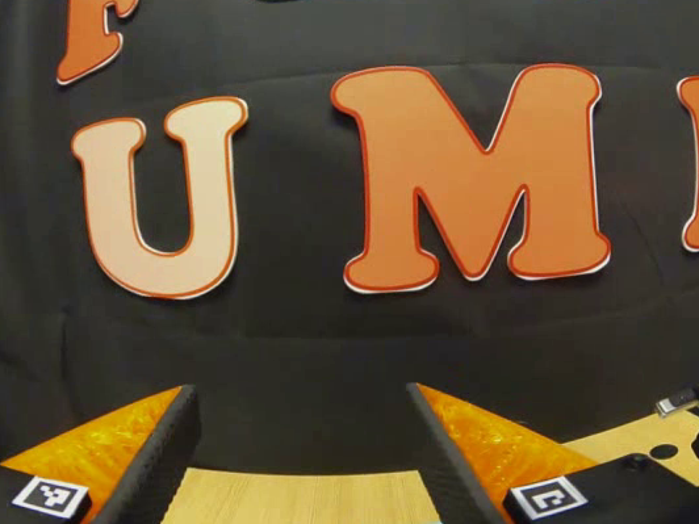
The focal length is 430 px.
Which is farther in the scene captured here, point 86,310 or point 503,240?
point 86,310

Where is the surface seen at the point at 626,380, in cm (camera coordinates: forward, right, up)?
(57.8, 47.2, -24.3)

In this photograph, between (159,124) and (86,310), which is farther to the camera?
(86,310)

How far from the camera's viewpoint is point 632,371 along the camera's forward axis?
57.2cm

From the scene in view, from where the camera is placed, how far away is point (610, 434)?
0.61m

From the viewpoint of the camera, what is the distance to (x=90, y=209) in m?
0.58

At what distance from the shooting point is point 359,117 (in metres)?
0.51

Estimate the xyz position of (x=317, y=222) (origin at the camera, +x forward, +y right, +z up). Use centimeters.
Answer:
(55.0, -4.2, 5.9)

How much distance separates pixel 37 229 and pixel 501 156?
30.21 inches

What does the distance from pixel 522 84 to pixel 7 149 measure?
2.886 ft

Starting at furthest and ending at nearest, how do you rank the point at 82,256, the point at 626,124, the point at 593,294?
1. the point at 82,256
2. the point at 593,294
3. the point at 626,124

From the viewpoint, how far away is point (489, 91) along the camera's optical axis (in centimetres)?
48.9

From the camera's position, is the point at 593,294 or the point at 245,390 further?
the point at 245,390

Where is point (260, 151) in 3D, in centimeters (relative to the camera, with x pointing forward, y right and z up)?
(53.9, -11.9, 16.8)

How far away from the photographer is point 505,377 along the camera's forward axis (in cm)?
58.2

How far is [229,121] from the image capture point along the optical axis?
1.754 feet

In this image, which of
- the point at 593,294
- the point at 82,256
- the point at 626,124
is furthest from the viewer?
the point at 82,256

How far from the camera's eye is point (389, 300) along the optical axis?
562 mm

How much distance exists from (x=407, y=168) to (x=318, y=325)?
0.878ft

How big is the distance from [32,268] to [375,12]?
76.0cm

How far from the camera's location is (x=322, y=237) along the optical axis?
55.3 centimetres

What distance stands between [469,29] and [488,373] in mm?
555

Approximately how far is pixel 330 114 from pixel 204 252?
28.2 cm
